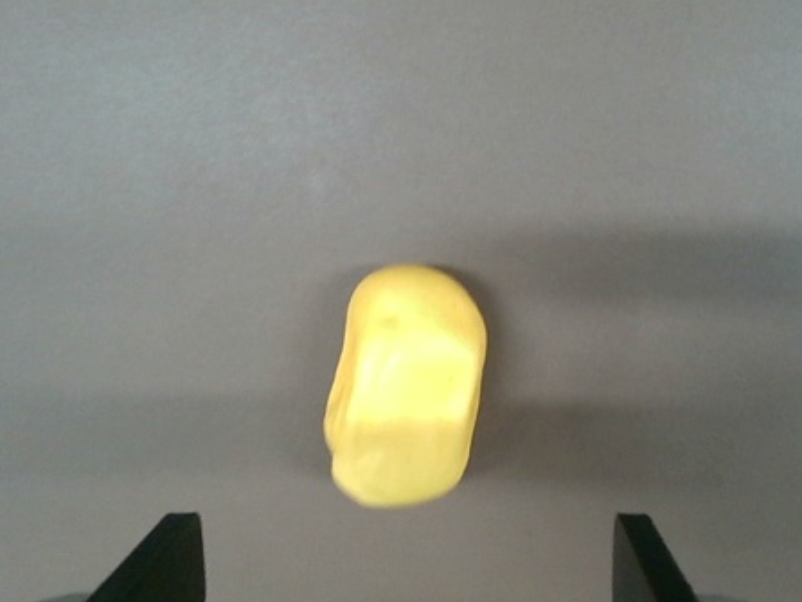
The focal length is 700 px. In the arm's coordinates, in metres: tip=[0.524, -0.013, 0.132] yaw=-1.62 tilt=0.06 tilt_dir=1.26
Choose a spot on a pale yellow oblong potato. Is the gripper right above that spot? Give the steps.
Pale yellow oblong potato: at (405, 389)
Spot straight below the gripper: (440, 443)
Error right in the image ≈ -0.012 m
Error up in the image ≈ 0.022 m
Image right, in the arm's axes = (cos(yaw), sin(yaw)) = (cos(-1.62), sin(-1.62)) = (-0.049, -0.999)
Image up, in the arm's axes = (-sin(yaw), cos(yaw)) = (0.999, -0.049)
Move = error right * image right + error up * image up = -0.012 * (-0.049, -0.999) + 0.022 * (0.999, -0.049) = (0.023, 0.011) m
Target = tip + move = (0.524, -0.013) + (0.023, 0.011) = (0.547, -0.002) m
Length of the move = sqrt(0.023^2 + 0.011^2) = 0.025 m
Lined up (within 0.02 m)? 0.025 >= 0.02, so no
